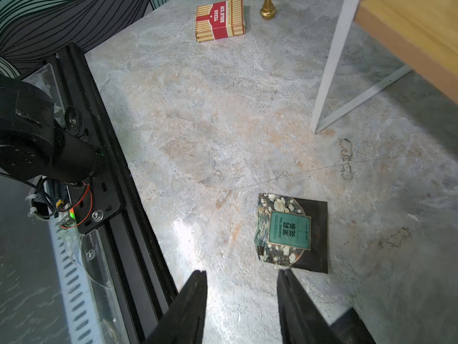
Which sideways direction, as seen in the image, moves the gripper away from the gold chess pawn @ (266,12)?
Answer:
Left.
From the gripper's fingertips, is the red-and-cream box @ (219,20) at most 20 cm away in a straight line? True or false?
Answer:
False.
